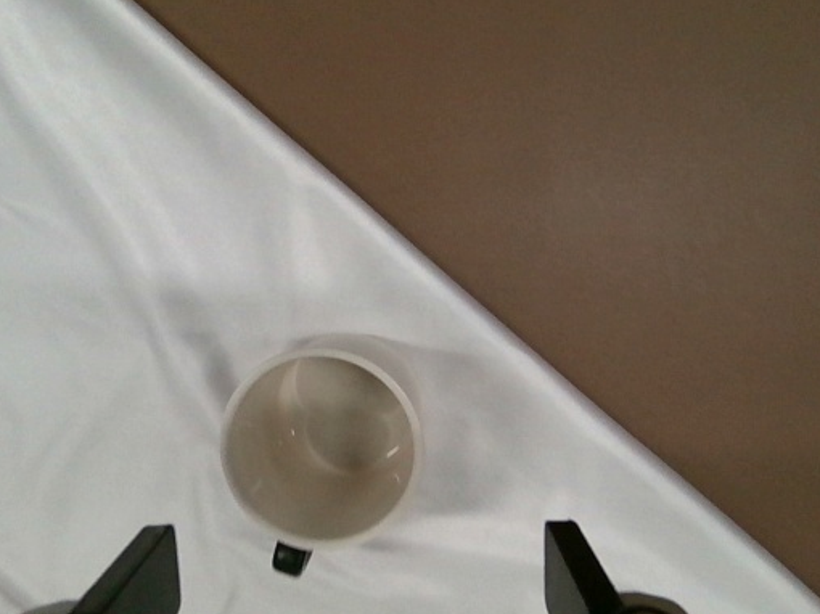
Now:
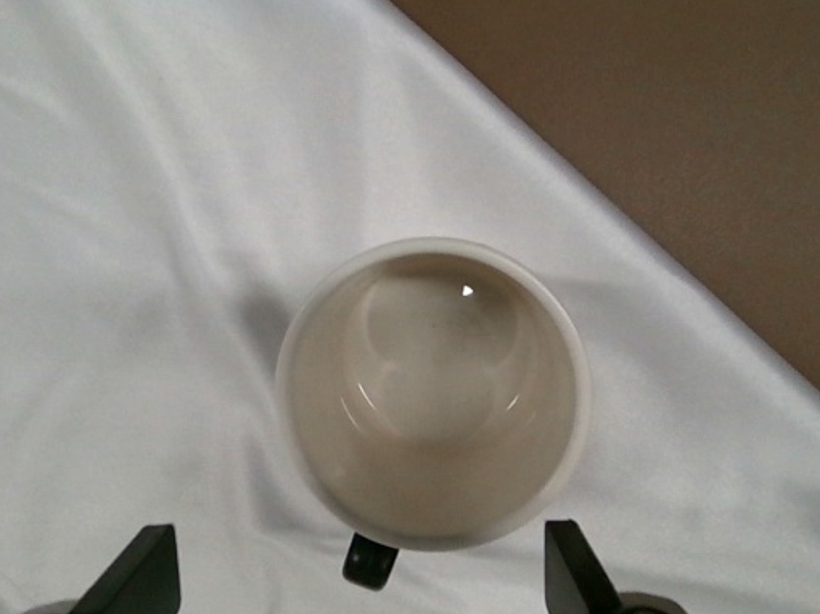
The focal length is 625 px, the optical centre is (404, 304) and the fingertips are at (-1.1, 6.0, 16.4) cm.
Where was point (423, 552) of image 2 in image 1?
[328, 550]
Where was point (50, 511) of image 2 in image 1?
[64, 527]
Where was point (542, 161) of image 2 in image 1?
[420, 266]
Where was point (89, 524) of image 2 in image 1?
[93, 535]
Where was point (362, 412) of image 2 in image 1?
[293, 450]
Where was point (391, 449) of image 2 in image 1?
[313, 476]
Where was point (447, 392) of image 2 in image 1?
[355, 434]
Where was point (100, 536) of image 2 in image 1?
[102, 543]
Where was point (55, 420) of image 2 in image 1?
[66, 458]
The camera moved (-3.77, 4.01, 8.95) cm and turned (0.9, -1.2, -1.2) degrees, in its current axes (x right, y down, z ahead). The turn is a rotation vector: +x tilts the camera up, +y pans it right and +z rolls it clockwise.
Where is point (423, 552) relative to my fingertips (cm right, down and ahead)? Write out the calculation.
Same point in image 1: (328, 550)
Lens distortion: small
Corrected for the turn = (328, 550) rotated by (-0.9, 1.2, 1.2) degrees = (336, 559)
Shift in x = 336 − 423 = -87 px
Pixels from centre = 336 − 404 = -68 px
Depth = (focal length × move right − pixels from centre × move ahead) / shift = (625 × (-3.77) − (-68) × 8.95) / (-87) = (-2356.25 − (-608.6)) / (-87) = -1747.65 / (-87) = 20.1 cm
Right of the camera = (x − centre x) × depth / focal length = (423 − 404) × 20.1 / 625 = 0.6 cm
Down from the camera = (y − centre y) × depth / focal length = (552 − 304) × 20.1 / 625 = 8.0 cm
From the fingertips = (right, down, depth) − fingertips = (0.6, 8.0, 20.1) − (-1.1, 6.0, 16.4) = (1.7, 2.0, 3.7) cm
Would the fingertips close on that exact spot? no
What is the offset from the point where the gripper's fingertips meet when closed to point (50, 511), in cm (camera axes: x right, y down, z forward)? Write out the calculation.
Same point in image 1: (64, 527)
Lens distortion: small, but the point shifts too little to triangulate reliably
Depth by eye ≈ 26.9 cm
Right of the camera ≈ -15.4 cm
Down from the camera ≈ 9.0 cm
From the fingertips = (right, down, depth) − fingertips = (-15.4, 9.0, 26.9) − (-1.1, 6.0, 16.4) = (-14.3, 3.0, 10.5) cm
Would the fingertips close on that exact spot? no
